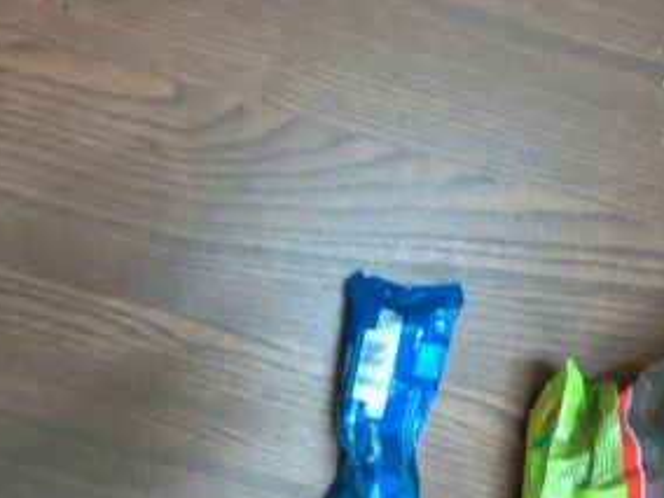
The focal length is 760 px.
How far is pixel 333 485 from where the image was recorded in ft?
1.346

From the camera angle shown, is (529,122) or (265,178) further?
(529,122)

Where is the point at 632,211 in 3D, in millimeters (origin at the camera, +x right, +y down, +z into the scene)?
(171, -21, 451)

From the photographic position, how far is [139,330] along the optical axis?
400mm

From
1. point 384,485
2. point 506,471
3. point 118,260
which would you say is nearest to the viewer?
point 384,485

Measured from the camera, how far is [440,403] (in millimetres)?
423

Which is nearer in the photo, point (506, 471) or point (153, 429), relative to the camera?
point (153, 429)

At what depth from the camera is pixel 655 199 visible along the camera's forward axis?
454 millimetres

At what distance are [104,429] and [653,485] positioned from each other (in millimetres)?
284

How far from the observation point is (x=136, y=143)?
40.7 centimetres

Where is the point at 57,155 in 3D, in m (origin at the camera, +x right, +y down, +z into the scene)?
(-0.148, -0.050, 0.399)

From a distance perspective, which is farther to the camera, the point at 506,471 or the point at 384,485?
the point at 506,471

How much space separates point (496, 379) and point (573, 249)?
0.087 meters

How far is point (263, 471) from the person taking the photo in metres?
0.405

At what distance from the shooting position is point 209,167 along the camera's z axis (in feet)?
1.354

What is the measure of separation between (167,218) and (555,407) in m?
0.231

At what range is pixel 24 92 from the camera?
399 mm

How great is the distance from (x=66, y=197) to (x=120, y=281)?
5.4cm

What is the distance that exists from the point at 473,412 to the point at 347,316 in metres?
0.088

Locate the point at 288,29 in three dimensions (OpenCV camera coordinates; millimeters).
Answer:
(-25, -122, 426)

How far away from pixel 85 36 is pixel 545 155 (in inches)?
10.46

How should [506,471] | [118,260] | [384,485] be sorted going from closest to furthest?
[384,485]
[118,260]
[506,471]

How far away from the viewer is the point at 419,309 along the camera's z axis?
1.315 feet
